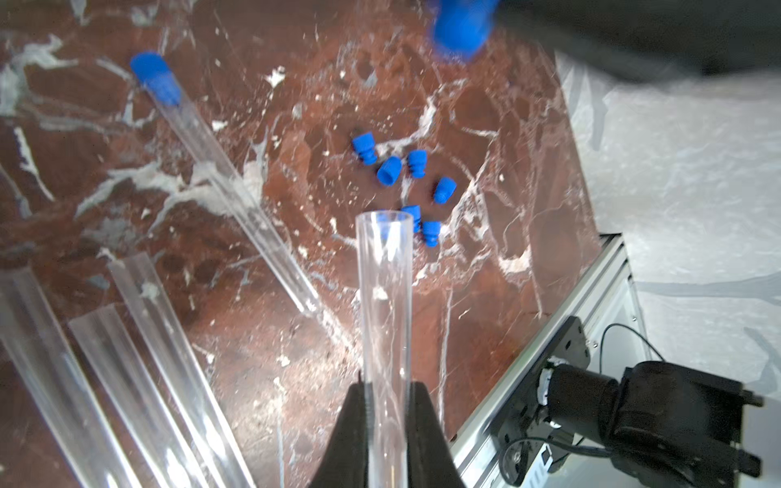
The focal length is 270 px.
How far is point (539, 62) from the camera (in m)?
0.372
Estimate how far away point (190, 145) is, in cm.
15.4
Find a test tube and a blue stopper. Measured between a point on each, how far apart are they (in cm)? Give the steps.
Test tube: at (177, 109), depth: about 15.2 cm
Blue stopper: at (150, 68), depth: about 13.9 cm
Gap across the image: about 1.4 cm
Depth gap = 15.2 - 13.9 = 1.3 cm
Straight-line distance = sqrt(gap across the image^2 + depth gap^2) = sqrt(1.4^2 + 1.3^2) = 1.9 cm
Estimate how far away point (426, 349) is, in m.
0.240
